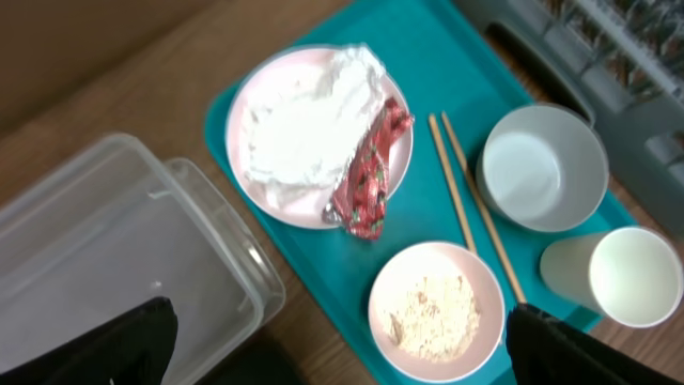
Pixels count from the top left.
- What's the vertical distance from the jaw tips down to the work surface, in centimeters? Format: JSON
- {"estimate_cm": 26.2}
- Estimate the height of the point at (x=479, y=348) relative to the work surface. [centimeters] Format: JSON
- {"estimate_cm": 3.3}
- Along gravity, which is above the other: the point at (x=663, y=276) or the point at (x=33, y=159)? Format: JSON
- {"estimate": "point at (x=663, y=276)"}
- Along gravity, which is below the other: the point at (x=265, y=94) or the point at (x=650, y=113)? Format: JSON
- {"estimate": "point at (x=265, y=94)"}
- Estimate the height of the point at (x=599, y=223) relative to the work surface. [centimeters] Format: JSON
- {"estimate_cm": 0.0}
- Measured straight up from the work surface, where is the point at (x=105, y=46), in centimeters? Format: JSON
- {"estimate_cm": 2.2}
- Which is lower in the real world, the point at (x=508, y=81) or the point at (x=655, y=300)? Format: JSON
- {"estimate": "point at (x=508, y=81)"}
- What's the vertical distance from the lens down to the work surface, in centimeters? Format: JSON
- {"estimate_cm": 36.1}
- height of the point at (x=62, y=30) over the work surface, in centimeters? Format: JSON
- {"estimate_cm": 6.2}
